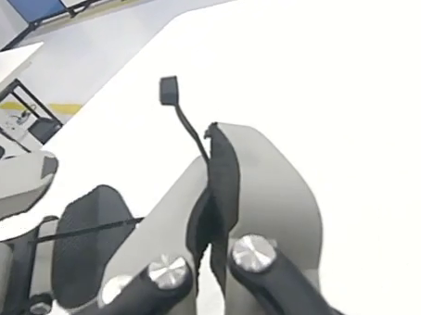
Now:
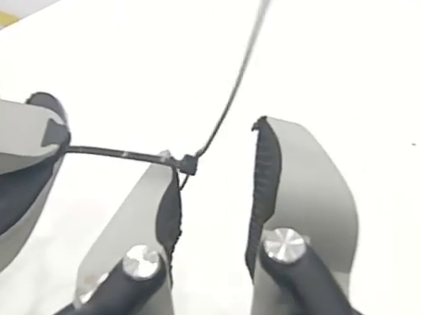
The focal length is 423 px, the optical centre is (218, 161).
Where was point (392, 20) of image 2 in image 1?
out of view
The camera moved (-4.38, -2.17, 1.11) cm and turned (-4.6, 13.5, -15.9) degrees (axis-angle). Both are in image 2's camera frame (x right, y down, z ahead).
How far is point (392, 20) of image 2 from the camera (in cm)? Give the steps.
In image 1: out of view, so can't triangulate
Estimated depth ≈ 42.8 cm
